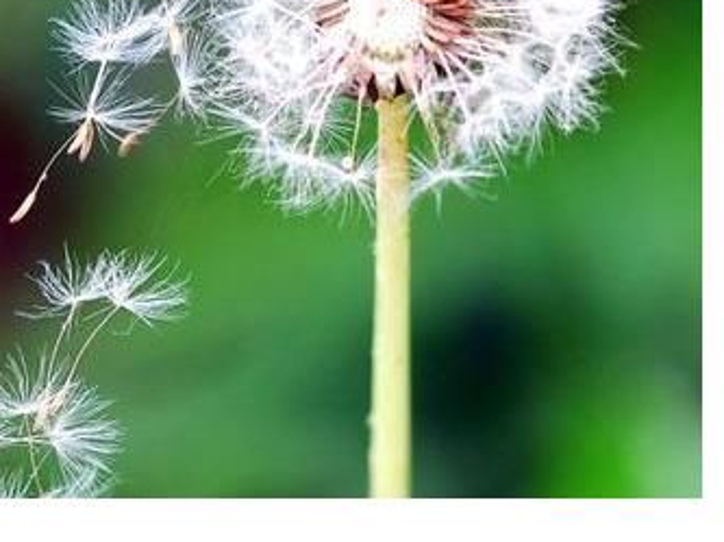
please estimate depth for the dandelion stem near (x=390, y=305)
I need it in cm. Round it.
Around 31 centimetres

